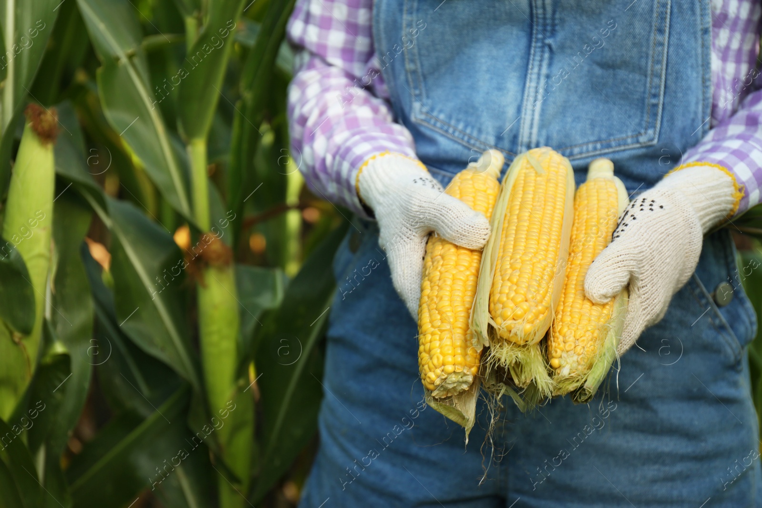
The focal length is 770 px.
Relative to the camera, the corn cob seen at x=524, y=270 sits at a depth of 57.6cm.
The white knitted work glove seen at x=661, y=244 appears at a camera distance of 58.8cm.
The spot at x=714, y=253 lies at roughly 67.2cm from the camera.
